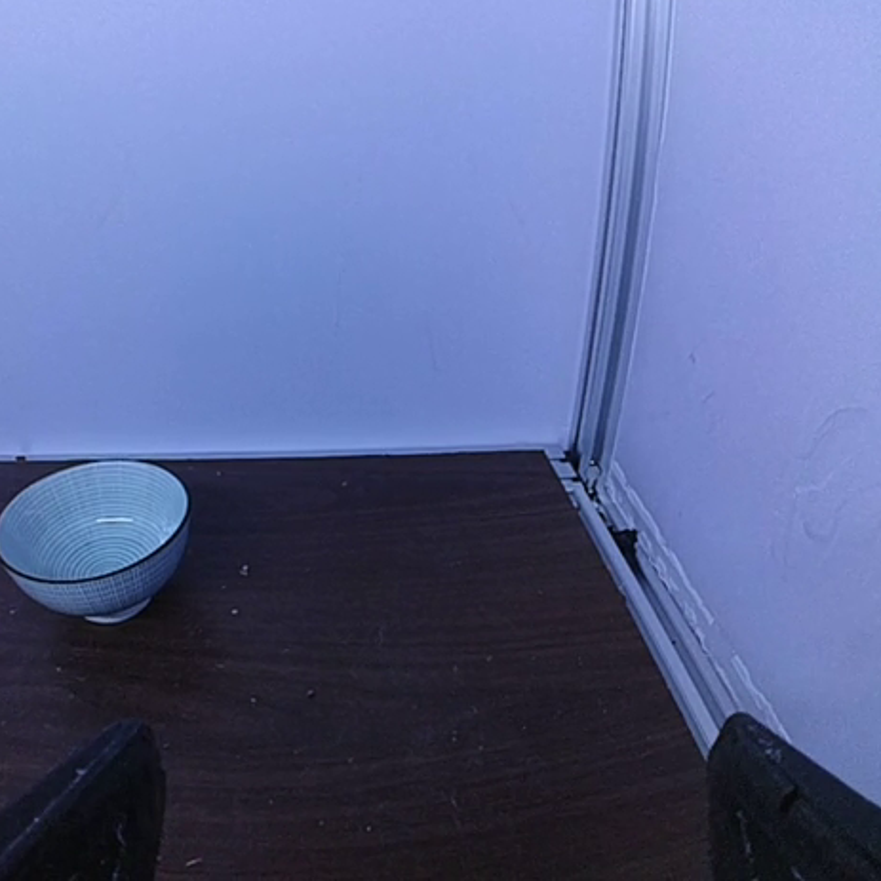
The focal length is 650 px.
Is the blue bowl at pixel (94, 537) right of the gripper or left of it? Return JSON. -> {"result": "left"}
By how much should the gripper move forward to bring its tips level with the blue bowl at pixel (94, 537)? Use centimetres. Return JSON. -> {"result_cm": 22.2}
